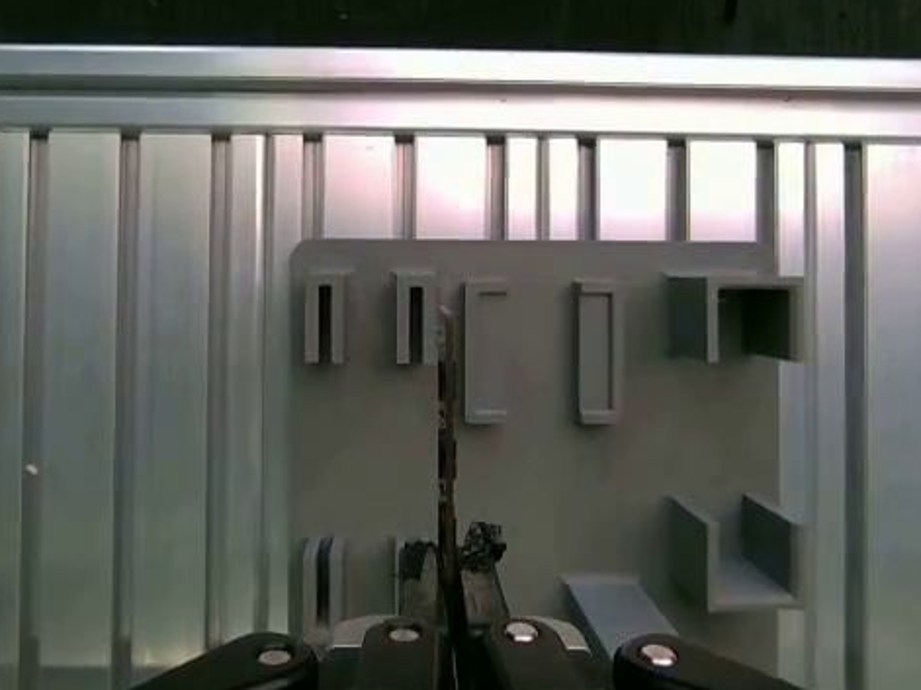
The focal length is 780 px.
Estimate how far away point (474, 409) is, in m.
0.32
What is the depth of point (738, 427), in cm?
32.8
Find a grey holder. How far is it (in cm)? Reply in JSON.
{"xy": [759, 581], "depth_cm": 30.0}
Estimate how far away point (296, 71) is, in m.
0.33
